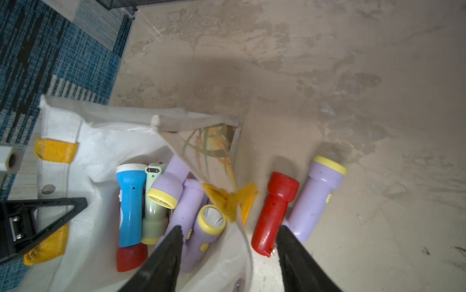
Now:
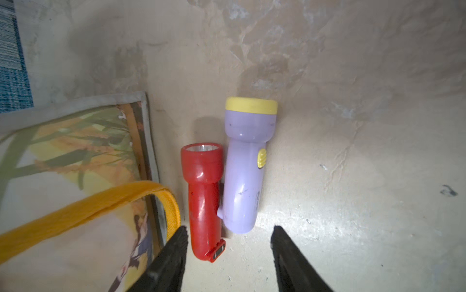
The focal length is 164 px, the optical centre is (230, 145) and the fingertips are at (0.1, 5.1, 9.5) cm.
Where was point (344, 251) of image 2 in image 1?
[360, 275]
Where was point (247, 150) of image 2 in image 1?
[323, 190]
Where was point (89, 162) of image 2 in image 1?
[226, 159]
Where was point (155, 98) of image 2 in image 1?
[247, 130]
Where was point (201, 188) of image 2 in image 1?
[280, 202]
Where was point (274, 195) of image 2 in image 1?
[321, 224]
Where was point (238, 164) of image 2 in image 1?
[315, 196]
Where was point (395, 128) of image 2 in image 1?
[404, 208]
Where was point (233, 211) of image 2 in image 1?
[302, 224]
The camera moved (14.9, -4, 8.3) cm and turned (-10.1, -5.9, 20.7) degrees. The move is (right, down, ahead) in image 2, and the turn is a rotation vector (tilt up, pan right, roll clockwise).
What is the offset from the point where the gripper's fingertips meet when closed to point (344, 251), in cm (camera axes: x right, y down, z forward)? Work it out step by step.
In image 1: (360, 275)
Lens distortion: small
Without the rotation = (360, 275) rotated by (10.1, 5.9, -20.7) degrees = (410, 189)
Parallax in x = 410 − 344 = 66 px
Pixels from centre = 410 − 230 = 180 px
Depth = (focal length × move right − pixels from centre × move ahead) / parallax = (164 × 14.9 − 180 × 8.3) / 66 = (2443.6 − 1494) / 66 = 949.6 / 66 = 14.4 cm
Right of the camera ≈ 10.0 cm
Down from the camera ≈ 8.8 cm
Offset = (right, down, depth) − fingertips = (10.0, 8.8, 14.4) − (0.1, 5.1, 9.5) = (9.9, 3.7, 4.9) cm
Between the fingers? no
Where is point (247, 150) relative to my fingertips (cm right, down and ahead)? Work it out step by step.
In image 1: (323, 190)
Lens distortion: small
Without the rotation = (323, 190) rotated by (10.1, 5.9, -20.7) degrees = (350, 122)
Parallax in x = 350 − 247 = 103 px
Pixels from centre = 350 − 230 = 120 px
Depth = (focal length × move right − pixels from centre × move ahead) / parallax = (164 × 14.9 − 120 × 8.3) / 103 = (2443.6 − 996) / 103 = 1447.6 / 103 = 14.1 cm
Right of the camera = (x − centre x) × depth / focal length = (247 − 230) × 14.1 / 164 = 1.5 cm
Down from the camera = (y − centre y) × depth / focal length = (150 − 145) × 14.1 / 164 = 0.4 cm
Offset = (right, down, depth) − fingertips = (1.5, 0.4, 14.1) − (0.1, 5.1, 9.5) = (1.4, -4.7, 4.6) cm
Between the fingers? no
